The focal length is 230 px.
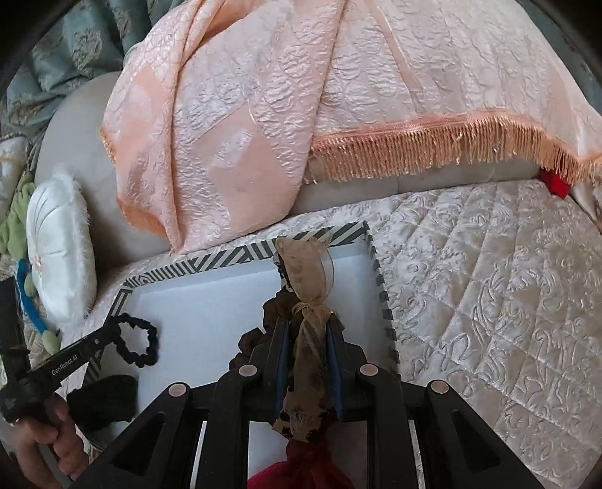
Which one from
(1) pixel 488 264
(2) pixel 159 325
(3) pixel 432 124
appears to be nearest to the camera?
(1) pixel 488 264

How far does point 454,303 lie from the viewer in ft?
0.468

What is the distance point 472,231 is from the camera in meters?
0.176

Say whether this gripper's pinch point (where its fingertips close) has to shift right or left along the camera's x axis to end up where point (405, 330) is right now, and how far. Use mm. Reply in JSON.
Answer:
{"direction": "right", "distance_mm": 71}

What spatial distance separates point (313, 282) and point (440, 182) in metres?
0.226

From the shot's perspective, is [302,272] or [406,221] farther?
[406,221]

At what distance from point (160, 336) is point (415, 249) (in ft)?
0.906

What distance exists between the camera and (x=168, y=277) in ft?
0.826

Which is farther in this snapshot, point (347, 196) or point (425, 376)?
point (347, 196)

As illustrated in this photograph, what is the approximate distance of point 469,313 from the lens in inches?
5.23

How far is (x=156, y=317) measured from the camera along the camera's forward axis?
9.41 inches

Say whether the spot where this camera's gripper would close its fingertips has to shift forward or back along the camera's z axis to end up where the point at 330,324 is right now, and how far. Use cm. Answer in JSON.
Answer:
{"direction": "back", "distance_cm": 2.3}

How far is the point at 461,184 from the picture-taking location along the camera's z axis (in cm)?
23.2

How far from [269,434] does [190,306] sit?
16.1 cm

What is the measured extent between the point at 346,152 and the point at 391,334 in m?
0.179

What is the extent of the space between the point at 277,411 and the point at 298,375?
39mm

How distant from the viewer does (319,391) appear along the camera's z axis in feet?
0.309

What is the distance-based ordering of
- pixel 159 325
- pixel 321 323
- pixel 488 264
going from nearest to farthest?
pixel 321 323, pixel 488 264, pixel 159 325

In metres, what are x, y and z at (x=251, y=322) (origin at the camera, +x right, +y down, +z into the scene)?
(-0.044, 0.048, 0.191)

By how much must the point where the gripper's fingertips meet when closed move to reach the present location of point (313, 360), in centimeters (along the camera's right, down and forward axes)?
(0.4, 0.8, -2.5)

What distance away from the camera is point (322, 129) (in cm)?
19.9

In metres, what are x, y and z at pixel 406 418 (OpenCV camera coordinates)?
(0.029, 0.043, 0.050)

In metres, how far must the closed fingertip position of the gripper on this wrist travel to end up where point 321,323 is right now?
0.020

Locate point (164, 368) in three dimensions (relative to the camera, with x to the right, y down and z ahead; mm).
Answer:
(-136, 101, 184)

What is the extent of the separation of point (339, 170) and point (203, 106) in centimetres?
17.7

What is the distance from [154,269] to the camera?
0.244 meters

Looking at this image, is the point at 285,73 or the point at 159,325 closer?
the point at 285,73
